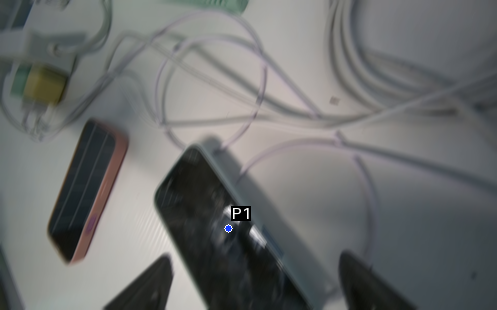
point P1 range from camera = 12.6 centimeters
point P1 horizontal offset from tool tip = left 1.7 centimeters
